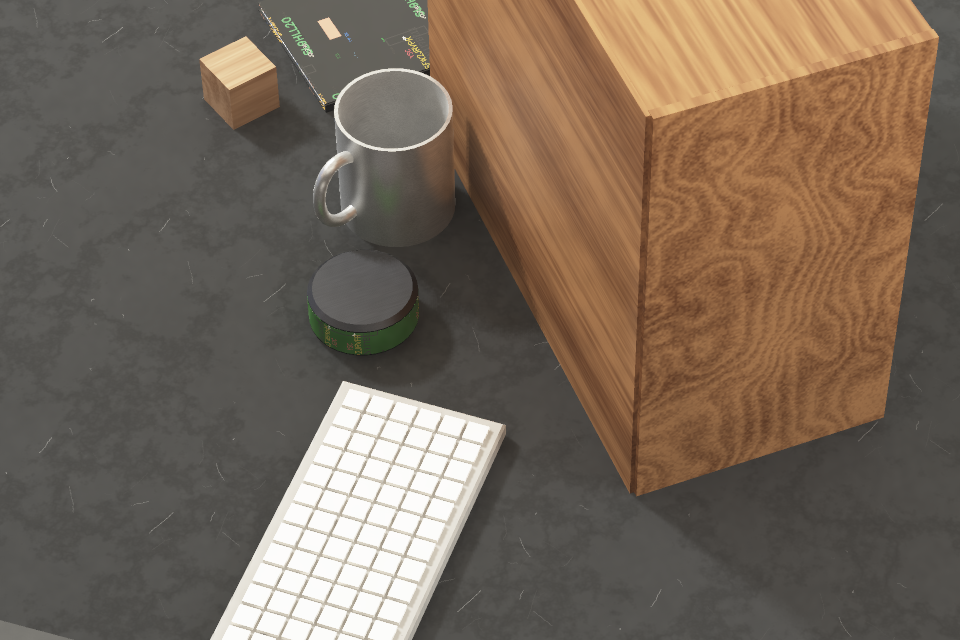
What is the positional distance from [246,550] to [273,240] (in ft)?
1.003

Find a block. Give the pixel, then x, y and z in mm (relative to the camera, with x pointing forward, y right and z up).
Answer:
(239, 82), at (2314, -195, 192)

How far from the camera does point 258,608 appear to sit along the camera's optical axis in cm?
200.6

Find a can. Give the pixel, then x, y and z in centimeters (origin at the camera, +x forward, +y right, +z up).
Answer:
[363,302], at (216.7, -8.8, 1.3)

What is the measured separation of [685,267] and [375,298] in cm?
33.5

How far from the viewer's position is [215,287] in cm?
222.7

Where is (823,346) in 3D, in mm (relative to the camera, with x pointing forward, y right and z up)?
(2038, 245, -19)

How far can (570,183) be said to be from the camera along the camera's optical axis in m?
2.003

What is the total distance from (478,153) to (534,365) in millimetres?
178

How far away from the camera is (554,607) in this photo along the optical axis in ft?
6.627

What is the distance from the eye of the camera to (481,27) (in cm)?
210.9

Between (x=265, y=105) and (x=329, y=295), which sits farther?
(x=265, y=105)

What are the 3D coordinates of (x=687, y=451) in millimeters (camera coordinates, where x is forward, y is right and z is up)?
(2068, 150, -95)

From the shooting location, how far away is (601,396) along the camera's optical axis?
82.06 inches

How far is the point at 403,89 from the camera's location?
2245 millimetres

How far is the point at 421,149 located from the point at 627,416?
28.8 centimetres

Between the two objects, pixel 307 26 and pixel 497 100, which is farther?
pixel 307 26

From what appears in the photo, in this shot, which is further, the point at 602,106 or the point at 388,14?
the point at 388,14

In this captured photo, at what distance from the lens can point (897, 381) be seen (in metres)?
2.154
